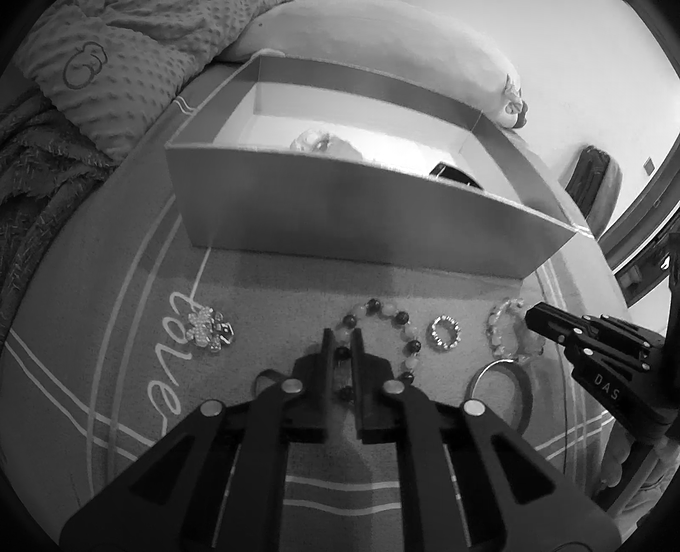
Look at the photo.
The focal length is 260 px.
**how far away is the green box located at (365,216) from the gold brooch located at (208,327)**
97 millimeters

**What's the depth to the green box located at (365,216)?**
132 millimeters

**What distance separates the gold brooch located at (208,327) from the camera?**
114 millimeters

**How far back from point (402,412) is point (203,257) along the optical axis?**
79 millimeters

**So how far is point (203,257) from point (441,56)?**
516 millimeters

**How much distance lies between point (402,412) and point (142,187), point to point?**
228 millimeters

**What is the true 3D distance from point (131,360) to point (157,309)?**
33 millimeters

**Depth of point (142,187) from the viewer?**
159 millimeters

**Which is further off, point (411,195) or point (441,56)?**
point (441,56)

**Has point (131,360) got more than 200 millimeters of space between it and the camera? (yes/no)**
no

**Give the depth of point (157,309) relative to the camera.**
118 millimeters

